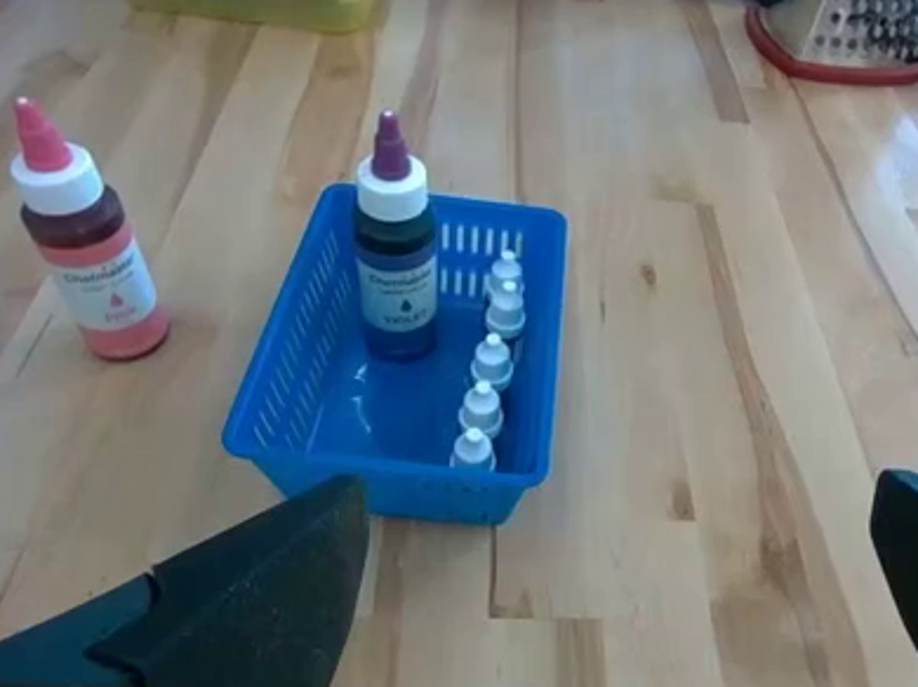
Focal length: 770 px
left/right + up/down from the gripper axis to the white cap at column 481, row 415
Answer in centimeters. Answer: Left 4.4 cm and down 5.9 cm.
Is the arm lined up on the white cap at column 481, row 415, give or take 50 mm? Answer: No.
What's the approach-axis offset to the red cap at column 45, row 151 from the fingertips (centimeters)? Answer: 19.3 cm.
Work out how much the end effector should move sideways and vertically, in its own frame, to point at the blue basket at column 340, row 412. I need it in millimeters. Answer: Left 112 mm and down 75 mm.
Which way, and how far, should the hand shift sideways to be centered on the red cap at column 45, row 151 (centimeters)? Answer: Left 20.1 cm.
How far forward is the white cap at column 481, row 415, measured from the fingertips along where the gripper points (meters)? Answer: 0.180 m.
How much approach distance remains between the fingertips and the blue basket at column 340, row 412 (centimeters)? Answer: 22.0 cm.
